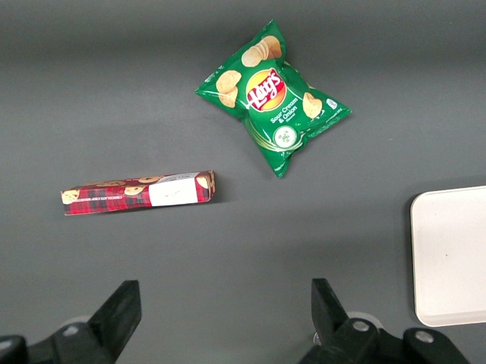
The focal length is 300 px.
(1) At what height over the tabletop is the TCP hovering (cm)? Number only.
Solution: 38.6
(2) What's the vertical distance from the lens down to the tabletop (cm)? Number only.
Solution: 54.3
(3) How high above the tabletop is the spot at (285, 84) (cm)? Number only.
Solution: 7.4
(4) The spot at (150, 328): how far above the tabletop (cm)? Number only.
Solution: 0.0
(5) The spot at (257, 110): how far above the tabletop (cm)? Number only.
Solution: 7.1
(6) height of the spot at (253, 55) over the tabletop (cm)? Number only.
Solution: 6.3
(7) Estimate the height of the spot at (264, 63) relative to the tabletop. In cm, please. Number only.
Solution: 7.1
